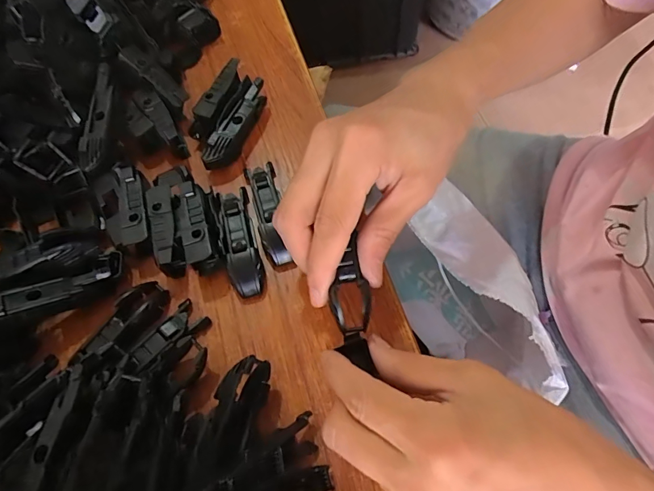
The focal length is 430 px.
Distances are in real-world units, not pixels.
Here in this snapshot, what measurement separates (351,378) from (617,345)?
0.733ft

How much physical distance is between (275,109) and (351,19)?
2.779ft

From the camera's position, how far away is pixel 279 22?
0.35 m

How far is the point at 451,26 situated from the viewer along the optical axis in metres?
1.08

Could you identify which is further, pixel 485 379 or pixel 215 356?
pixel 215 356

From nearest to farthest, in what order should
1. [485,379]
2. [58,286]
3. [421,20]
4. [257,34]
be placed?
1. [485,379]
2. [58,286]
3. [257,34]
4. [421,20]

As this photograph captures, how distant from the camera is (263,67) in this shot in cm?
32.6

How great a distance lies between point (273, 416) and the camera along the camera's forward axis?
0.727 ft

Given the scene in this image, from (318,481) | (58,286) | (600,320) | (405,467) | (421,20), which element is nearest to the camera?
(405,467)

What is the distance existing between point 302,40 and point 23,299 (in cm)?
95.4

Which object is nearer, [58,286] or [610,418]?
[58,286]

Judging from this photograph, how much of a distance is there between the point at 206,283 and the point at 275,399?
78 millimetres

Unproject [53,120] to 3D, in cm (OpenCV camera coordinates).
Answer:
(-17.9, -8.2, 27.8)

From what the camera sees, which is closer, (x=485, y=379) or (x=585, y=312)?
(x=485, y=379)

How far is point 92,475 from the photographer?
17.1 cm

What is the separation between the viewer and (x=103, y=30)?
0.29m

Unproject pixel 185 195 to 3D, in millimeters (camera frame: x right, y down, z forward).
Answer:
(-83, -29, 252)

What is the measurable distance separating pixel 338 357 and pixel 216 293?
89 millimetres

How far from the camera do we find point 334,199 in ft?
0.62

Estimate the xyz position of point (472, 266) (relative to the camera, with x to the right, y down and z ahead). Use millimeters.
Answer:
(113, 16, 333)

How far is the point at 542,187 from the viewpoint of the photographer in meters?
0.41

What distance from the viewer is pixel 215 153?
0.27 m

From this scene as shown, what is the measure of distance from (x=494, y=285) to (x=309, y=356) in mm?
162
